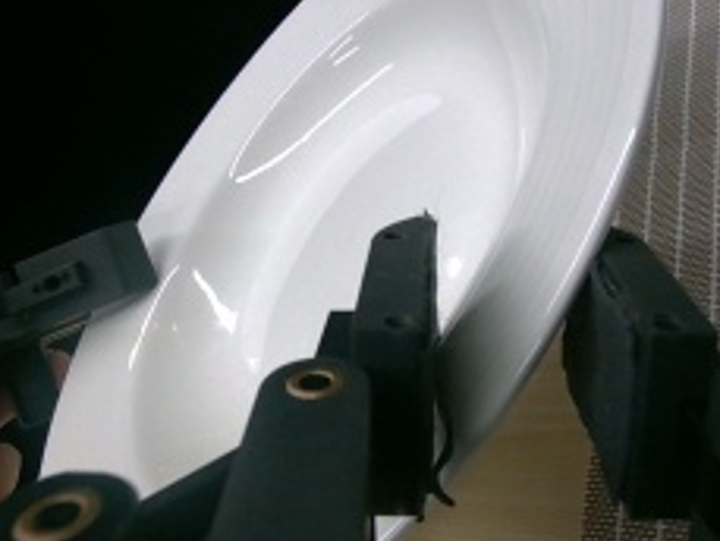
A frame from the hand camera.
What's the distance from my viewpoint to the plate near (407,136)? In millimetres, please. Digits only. 205
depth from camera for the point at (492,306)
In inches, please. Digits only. 3.6
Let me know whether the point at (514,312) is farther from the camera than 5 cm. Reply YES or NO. YES.
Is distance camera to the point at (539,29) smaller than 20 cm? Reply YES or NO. YES.
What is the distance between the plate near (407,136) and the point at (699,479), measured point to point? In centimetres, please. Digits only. 14.9
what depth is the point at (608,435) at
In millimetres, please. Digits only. 80
